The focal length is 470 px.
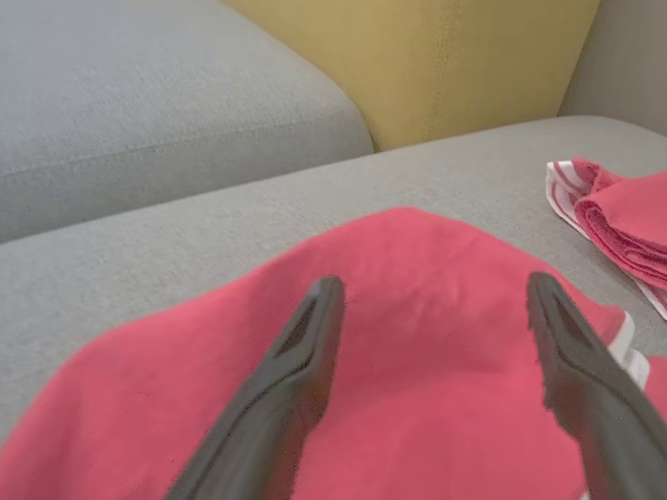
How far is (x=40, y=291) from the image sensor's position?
261mm

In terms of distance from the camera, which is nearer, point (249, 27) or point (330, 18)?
point (330, 18)

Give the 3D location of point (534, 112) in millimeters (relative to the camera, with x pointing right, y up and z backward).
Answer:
(288, 201, -637)

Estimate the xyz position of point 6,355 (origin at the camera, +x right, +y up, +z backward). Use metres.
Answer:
(-0.136, -0.045, -0.225)

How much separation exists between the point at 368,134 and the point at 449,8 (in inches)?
7.18

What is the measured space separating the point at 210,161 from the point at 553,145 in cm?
34.1

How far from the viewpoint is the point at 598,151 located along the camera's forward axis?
44.0cm

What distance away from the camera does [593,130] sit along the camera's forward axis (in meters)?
0.513

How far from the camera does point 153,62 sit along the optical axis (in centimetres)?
53.4

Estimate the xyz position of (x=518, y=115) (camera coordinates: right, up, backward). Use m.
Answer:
(0.256, 0.189, -0.622)

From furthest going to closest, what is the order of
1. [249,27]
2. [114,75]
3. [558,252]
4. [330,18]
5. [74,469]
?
[249,27], [330,18], [114,75], [558,252], [74,469]

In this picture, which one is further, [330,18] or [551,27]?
[330,18]

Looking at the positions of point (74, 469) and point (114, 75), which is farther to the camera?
point (114, 75)

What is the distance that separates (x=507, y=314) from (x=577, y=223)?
0.664ft

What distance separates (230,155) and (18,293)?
266 millimetres

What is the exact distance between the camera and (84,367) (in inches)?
4.91

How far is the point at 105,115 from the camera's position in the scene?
1.517 feet

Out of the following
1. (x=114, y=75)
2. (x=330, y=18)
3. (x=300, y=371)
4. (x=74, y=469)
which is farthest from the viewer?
(x=330, y=18)

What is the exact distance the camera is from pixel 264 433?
0.232ft

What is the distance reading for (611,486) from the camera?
2.25 inches

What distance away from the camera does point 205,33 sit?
0.638 m

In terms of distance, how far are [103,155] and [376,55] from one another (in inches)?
12.85

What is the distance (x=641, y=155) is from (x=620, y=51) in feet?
0.861
